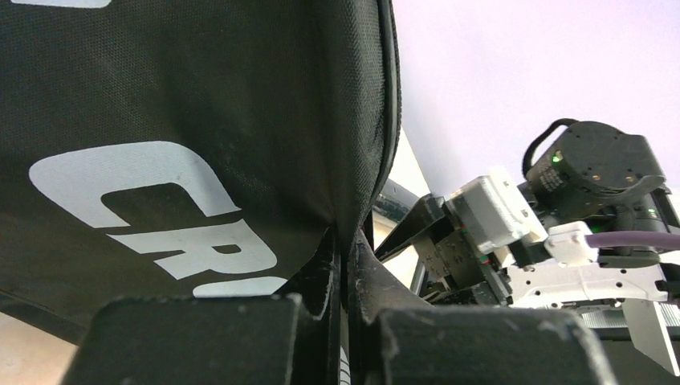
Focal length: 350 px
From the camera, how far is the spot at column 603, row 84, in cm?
The spot at column 603, row 84 lies at roughly 64.4cm from the camera.

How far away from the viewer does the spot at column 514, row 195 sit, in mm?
Measured from the camera, the spot at column 514, row 195 is 207mm away.

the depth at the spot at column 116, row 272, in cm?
From where the picture was taken, the spot at column 116, row 272 is about 19.1cm away.

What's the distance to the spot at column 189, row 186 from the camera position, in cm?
In this image, the depth of the spot at column 189, row 186 is roughly 14.3cm.

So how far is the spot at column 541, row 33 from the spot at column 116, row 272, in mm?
The straight-line distance between the spot at column 541, row 33 and the spot at column 116, row 272 is 755mm.

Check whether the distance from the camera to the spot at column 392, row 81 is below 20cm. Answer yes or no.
yes

